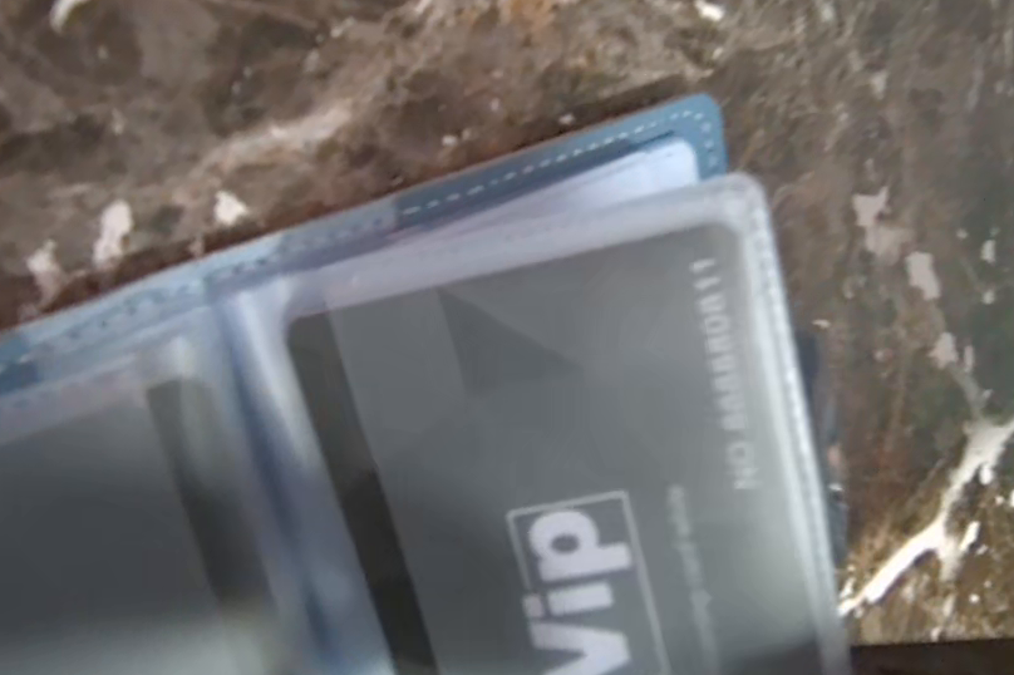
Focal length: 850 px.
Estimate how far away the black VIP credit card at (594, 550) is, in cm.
10.5
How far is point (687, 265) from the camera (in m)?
0.09
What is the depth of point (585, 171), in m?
0.12
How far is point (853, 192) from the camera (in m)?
0.17
